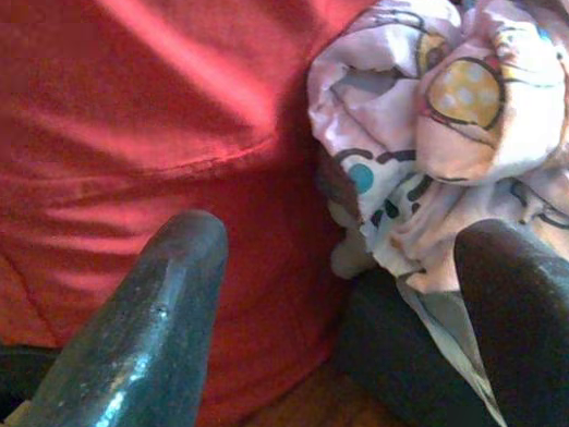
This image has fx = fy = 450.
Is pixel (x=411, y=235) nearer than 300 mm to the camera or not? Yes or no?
No
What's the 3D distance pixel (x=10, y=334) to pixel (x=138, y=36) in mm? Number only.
320
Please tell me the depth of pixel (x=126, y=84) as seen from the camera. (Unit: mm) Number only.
258
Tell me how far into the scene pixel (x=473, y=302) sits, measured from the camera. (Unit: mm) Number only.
93
